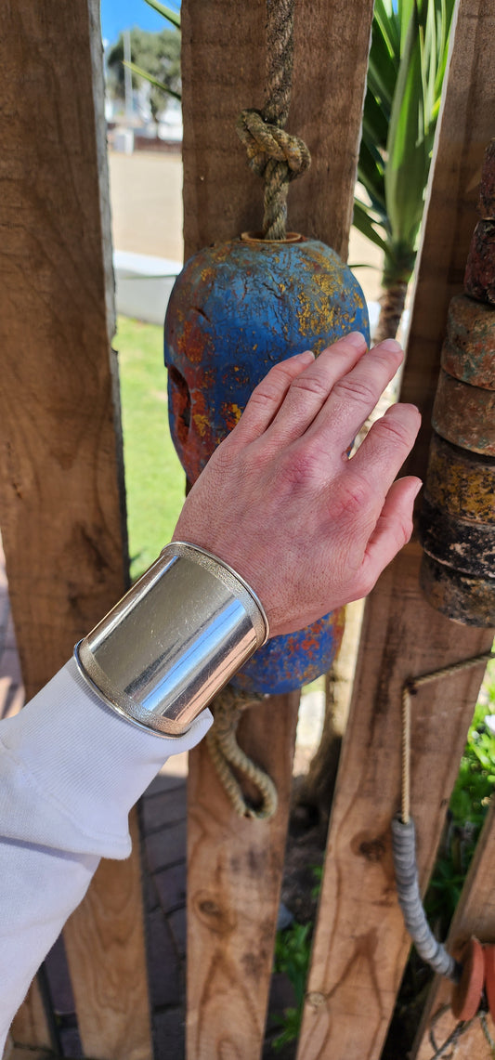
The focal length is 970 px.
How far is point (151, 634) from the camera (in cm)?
50.1
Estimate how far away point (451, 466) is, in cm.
58.1
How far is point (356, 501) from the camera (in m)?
0.485
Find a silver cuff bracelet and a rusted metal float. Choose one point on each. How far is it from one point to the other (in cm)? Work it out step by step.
Silver cuff bracelet: at (174, 639), depth ≈ 49.9 cm
Rusted metal float: at (232, 358), depth ≈ 53.9 cm
Difference across the image ≈ 15.5 cm
Depth difference = 53.9 - 49.9 = 4.0 cm
Straight-line distance = sqrt(difference across the image^2 + depth difference^2) = sqrt(15.5^2 + 4.0^2) = 16.0 cm
